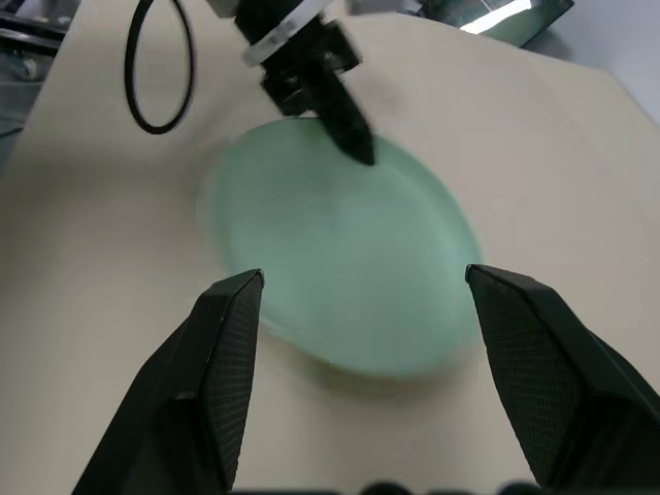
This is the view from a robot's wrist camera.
> depth from camera for the spot at pixel [495, 32]
(A) 33 in
(B) 23 in
(C) 16 in
(D) 46 in
(A) 33 in
> How far do you reckon the spot at pixel [421, 212] is from the spot at pixel [50, 96]?
(A) 4 in
(B) 12 in
(C) 7 in
(B) 12 in
> Work out how far the spot at pixel [96, 15] is from the camera's viewpoint.
(A) 29 in
(B) 14 in
(B) 14 in
> Identify whichever of the spot at pixel [639, 97] and the spot at pixel [222, 460] lies farther from the camera.
(A) the spot at pixel [222, 460]
(B) the spot at pixel [639, 97]
(B) the spot at pixel [639, 97]
> How much farther into the scene does the spot at pixel [421, 212] lie than the spot at pixel [218, 450]?
(A) 5 in
(B) 23 in
(C) 2 in
(D) 10 in
(D) 10 in
> does the camera sit more than 20 in from the spot at pixel [50, 96]
(A) Yes
(B) No
(B) No
